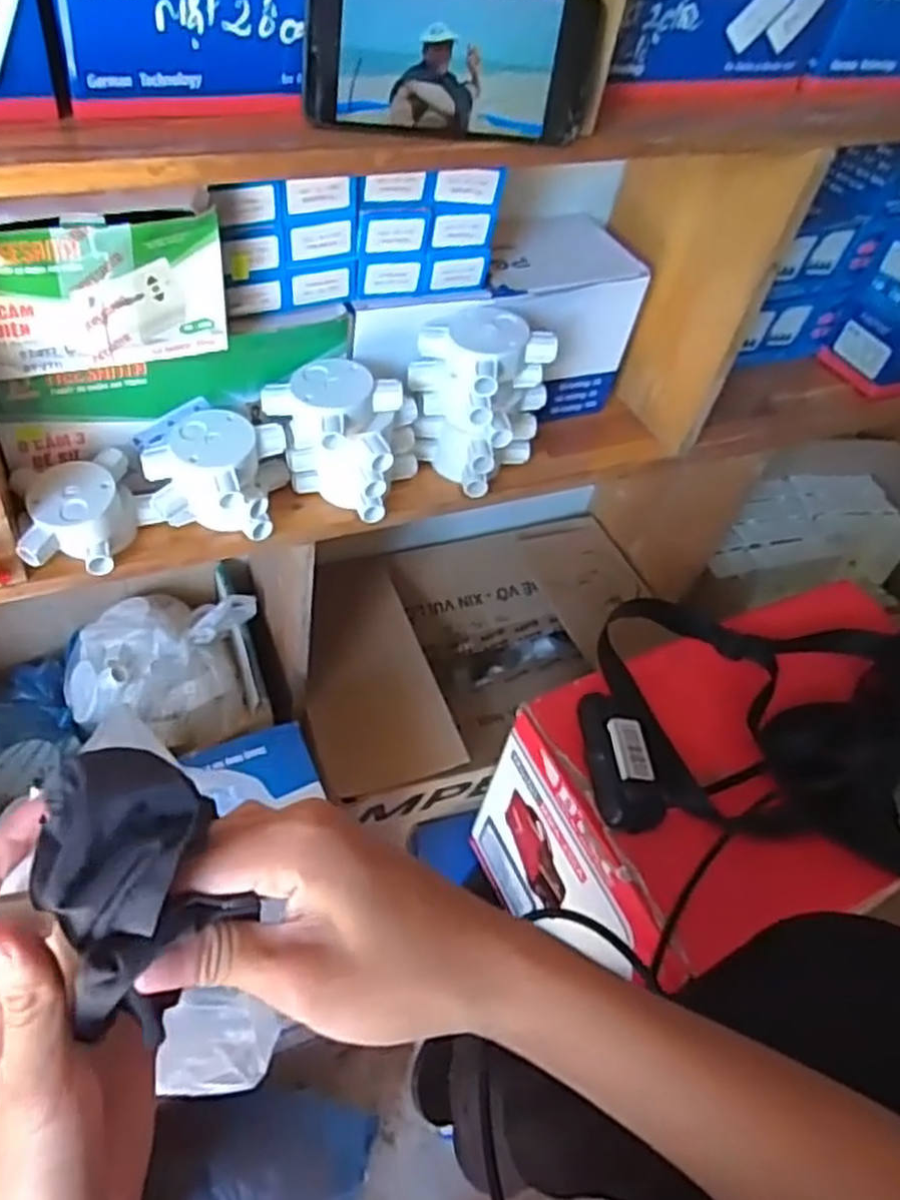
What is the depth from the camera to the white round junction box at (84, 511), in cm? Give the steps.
Edge pixels: (104, 450), (104, 575)
Actual size across the line of sight: about 9.6 cm
Apparent size = 575 - 450 = 125 px
Focal length: about 790 px
Depth = focal length * actual size / apparent size = 790 * 9.6 / 125 = 60.7 cm
